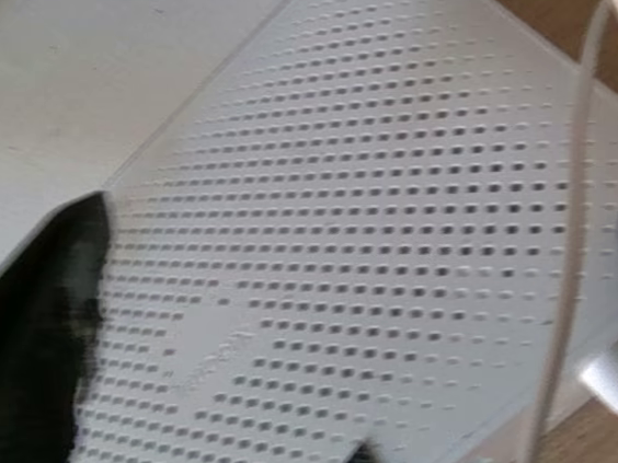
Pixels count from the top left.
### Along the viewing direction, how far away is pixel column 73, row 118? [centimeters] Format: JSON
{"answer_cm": 20.0}

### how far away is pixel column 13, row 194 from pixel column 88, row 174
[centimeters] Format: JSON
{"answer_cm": 2.2}

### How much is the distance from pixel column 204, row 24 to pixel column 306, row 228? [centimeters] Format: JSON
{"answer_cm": 6.8}

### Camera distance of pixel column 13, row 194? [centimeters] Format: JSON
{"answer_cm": 20.4}

